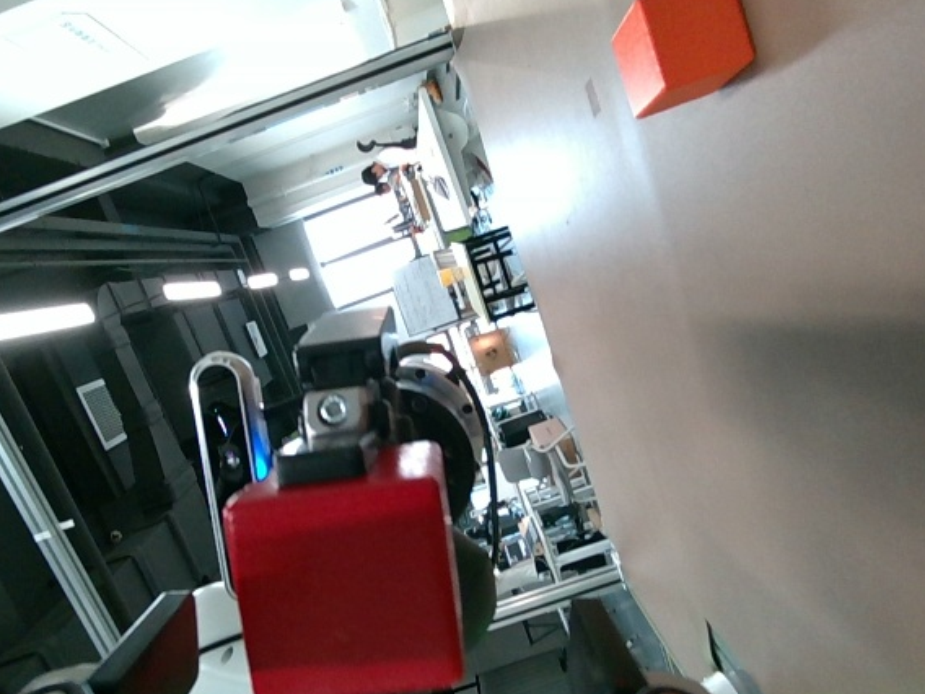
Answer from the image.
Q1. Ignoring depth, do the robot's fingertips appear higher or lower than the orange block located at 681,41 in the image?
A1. In the image, the robot's fingertips appear lower than the orange block located at 681,41.

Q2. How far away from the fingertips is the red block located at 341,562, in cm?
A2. Around 5.4 centimetres, I'd say.

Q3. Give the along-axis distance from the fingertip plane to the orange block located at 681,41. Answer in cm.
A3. 17.5 centimetres forward.

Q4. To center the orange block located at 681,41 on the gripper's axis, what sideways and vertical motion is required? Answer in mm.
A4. Move 139 millimetres to the right and 212 millimetres up.

